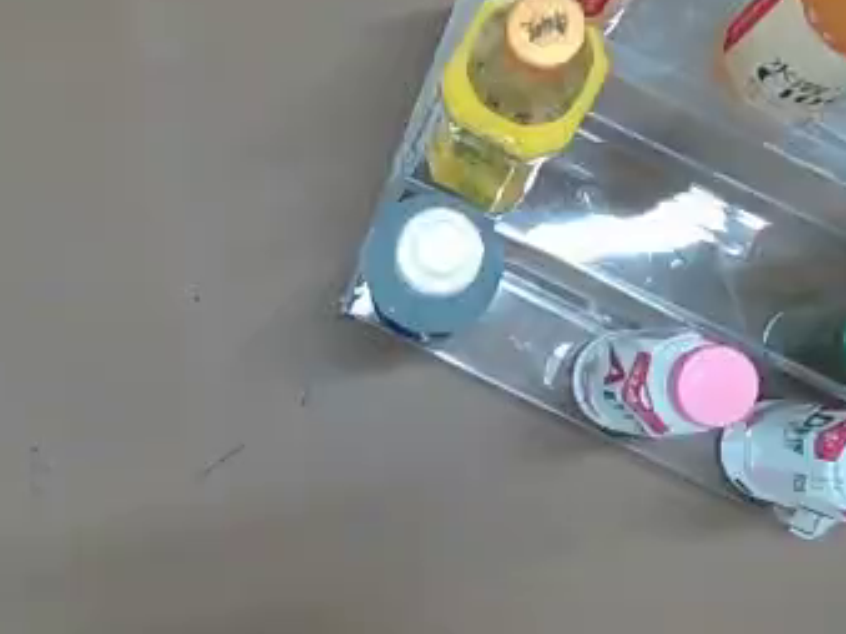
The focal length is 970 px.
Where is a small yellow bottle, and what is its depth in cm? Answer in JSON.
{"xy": [525, 76], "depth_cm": 35.7}
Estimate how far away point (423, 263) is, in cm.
43.3
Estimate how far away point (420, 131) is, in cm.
56.9
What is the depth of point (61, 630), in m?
0.678
